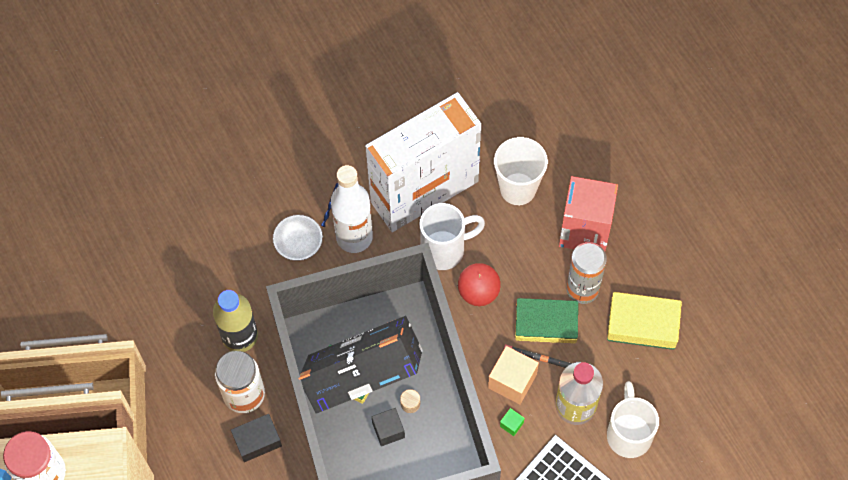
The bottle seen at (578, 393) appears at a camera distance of 2.48 m.
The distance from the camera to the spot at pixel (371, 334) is 2.55 m.
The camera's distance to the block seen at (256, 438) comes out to 2.55 m.
